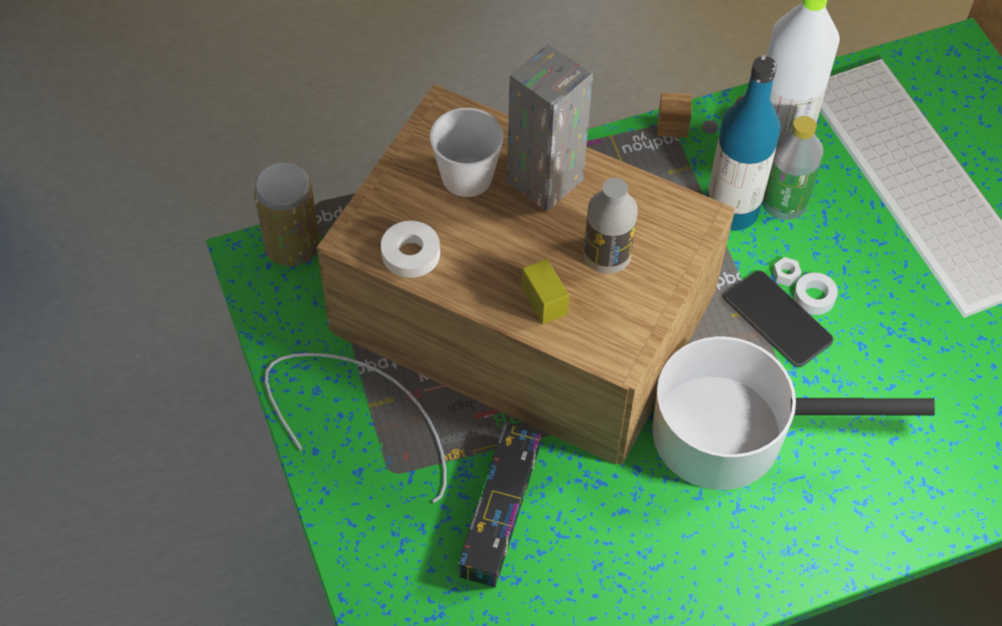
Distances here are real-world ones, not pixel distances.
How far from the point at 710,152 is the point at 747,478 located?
533mm

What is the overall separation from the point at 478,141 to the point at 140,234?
1230 millimetres

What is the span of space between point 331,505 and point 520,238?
407mm

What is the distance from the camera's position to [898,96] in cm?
233.4

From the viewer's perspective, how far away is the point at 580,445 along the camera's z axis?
2.03 meters

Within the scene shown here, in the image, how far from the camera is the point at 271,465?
278.8 centimetres

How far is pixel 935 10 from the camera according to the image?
11.119 ft

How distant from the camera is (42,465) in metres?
2.78

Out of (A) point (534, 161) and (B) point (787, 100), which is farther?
(B) point (787, 100)

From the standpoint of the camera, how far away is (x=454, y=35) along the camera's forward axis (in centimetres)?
333.3

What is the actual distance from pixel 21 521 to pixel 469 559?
1131mm

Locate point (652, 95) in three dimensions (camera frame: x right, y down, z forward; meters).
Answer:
(0.308, -0.442, 3.252)

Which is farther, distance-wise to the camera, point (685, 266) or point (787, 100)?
point (787, 100)

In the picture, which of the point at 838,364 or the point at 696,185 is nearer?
the point at 838,364

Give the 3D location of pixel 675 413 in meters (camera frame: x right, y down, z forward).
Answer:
(0.225, 0.130, 2.059)

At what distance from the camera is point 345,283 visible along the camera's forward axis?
1.99 metres

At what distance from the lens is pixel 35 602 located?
2646mm

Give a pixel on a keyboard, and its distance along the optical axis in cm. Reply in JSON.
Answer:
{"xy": [919, 183], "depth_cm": 224.9}
